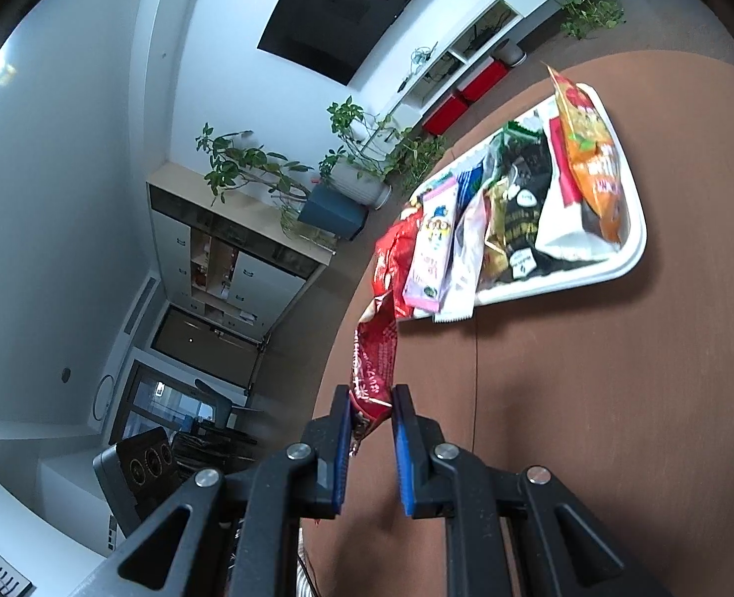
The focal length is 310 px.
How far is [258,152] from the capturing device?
2.378m

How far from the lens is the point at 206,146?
226.3 cm

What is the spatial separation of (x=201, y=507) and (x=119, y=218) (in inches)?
161.68

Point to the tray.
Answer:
[631,254]

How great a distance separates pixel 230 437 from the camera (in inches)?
122.80

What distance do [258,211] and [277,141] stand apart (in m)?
0.888

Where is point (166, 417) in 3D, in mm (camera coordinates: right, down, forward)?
(-3161, 1802, 3728)

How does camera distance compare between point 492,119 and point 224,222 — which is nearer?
point 492,119

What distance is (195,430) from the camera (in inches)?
108.88

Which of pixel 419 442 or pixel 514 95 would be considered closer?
pixel 419 442

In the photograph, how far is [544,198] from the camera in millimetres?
172

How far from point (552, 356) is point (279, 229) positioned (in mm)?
3292

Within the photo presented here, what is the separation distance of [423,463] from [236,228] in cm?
355.3

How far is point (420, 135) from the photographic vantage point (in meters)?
1.993

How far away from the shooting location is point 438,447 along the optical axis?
75mm

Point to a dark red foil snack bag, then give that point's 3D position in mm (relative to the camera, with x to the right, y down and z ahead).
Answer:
[374, 357], at (3, 23, 117)

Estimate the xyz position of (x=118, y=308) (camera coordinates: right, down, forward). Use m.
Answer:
(-3.760, 0.088, 3.448)

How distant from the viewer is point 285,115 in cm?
220.9

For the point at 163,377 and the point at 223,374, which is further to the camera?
the point at 223,374
